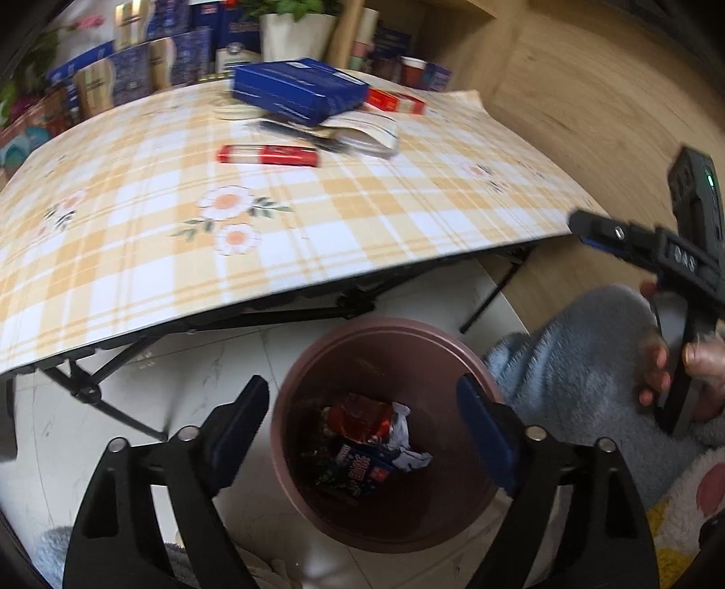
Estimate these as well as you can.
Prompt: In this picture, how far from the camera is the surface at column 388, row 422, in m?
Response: 0.39 m

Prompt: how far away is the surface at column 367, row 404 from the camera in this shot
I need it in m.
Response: 0.42 m

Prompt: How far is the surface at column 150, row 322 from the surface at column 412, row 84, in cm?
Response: 84 cm

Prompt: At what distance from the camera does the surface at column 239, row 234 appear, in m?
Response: 0.15 m

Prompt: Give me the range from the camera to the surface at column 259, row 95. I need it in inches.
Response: 8 in

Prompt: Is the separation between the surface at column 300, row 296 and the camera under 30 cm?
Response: yes

